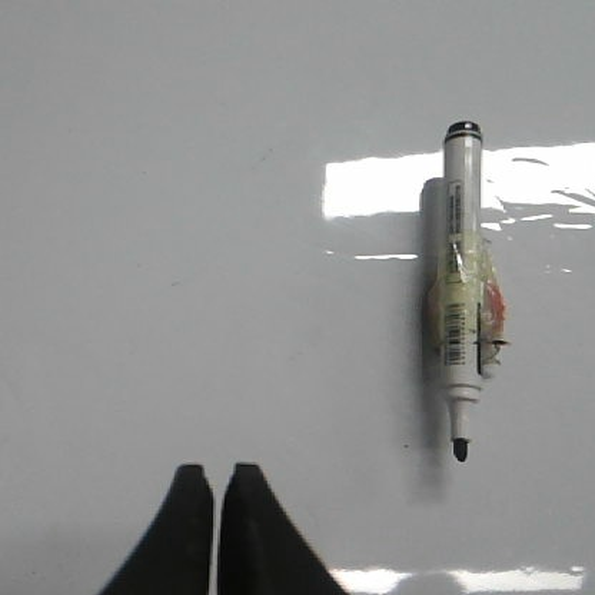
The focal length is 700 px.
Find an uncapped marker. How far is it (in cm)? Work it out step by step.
Pixel: (458, 308)
Edge pixels: (462, 122), (462, 459)
Size in the image = 459 − 122 = 337 px
Physical size ≈ 13.1 cm
Distance from the camera = focal length × physical size / size in the image = 700 × 13.1 / 337 = 27.2 cm
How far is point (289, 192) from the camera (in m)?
0.30
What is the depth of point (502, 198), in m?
0.30
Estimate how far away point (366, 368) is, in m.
0.28
